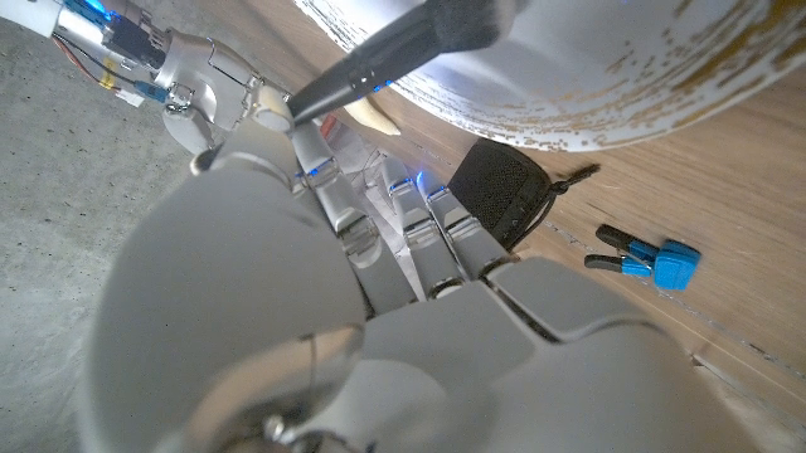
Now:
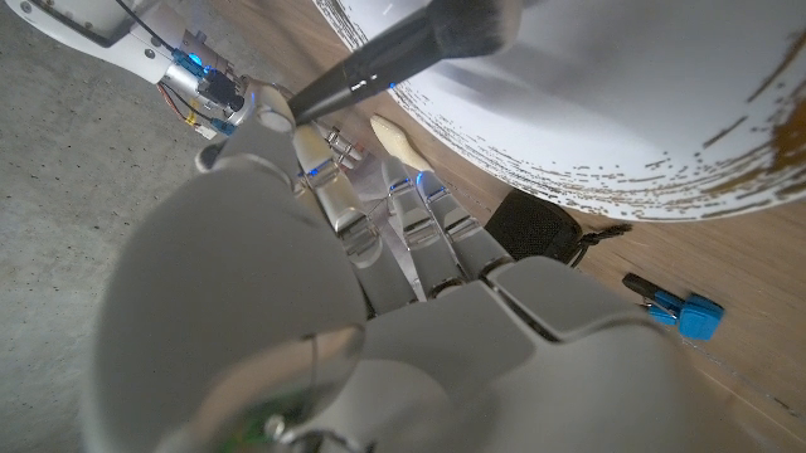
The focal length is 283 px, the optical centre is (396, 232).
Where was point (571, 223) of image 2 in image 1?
[537, 172]
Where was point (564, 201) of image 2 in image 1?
[522, 141]
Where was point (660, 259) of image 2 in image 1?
[632, 203]
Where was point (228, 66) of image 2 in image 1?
[144, 14]
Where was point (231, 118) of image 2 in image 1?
[158, 80]
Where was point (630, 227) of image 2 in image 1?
[597, 166]
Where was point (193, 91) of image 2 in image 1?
[100, 45]
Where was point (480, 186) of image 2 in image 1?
[447, 144]
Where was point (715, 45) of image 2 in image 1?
out of view
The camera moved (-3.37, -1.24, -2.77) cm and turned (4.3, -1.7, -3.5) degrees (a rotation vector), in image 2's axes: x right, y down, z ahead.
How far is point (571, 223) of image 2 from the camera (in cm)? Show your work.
Same point in image 1: (537, 172)
Lens distortion: small
With the camera's turn undone = (537, 172) rotated by (-4.3, 1.7, 3.5) degrees = (549, 202)
Shift in x = 549 - 571 = -22 px
Pixels from centre = 549 - 396 = 153 px
Depth = (focal length · move right - pixels from centre · move ahead) / shift = (283 · (-3.37) - 153 · (-2.77)) / (-22) = (-953.71 - (-423.81)) / (-22) = -529.9 / (-22) = 24.1 cm
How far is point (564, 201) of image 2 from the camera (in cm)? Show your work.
Same point in image 1: (522, 141)
Lens distortion: small
With the camera's turn undone = (522, 141) rotated by (-4.3, 1.7, 3.5) degrees = (534, 171)
Shift in x = 534 - 564 = -30 px
Pixels from centre = 534 - 396 = 138 px
Depth = (focal length · move right - pixels from centre · move ahead) / shift = (283 · (-3.37) - 138 · (-2.77)) / (-30) = (-953.71 - (-382.26)) / (-30) = -571.45 / (-30) = 19.0 cm
